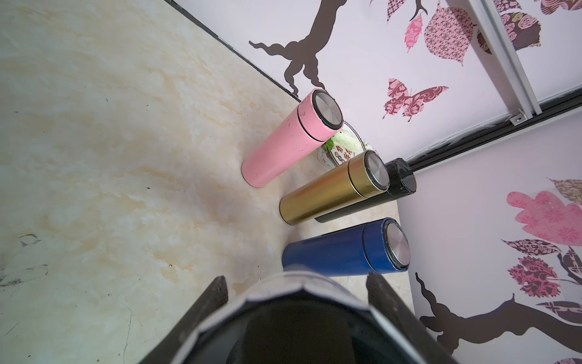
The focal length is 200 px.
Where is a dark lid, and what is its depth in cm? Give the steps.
Location: (403, 181)
Edges: (392, 160), (405, 195)
Size in pixels = sqrt((405 - 392)^2 + (195 - 160)^2) = 37 px
True size: about 5.9 cm
Distance = focal length * true size / size in pixels = 200 * 5.9 / 37 = 31.9 cm
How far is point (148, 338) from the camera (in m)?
0.252
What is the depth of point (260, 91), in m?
0.530
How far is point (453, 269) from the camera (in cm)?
63.5
